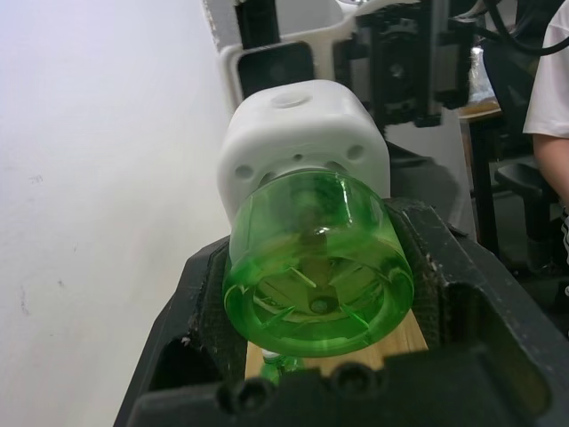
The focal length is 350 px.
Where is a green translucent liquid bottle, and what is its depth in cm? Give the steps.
Pixel: (318, 282)
Endpoints: (274, 181), (343, 353)
Size in the image = sqrt((343 - 274)**2 + (353 - 181)**2) = 185 px
Physical size ~ 4.5 cm
Depth = focal length * physical size / size in the image = 350 * 4.5 / 185 = 8.5 cm
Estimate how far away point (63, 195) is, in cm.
34.2
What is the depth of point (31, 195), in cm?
30.7
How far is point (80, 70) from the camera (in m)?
0.373
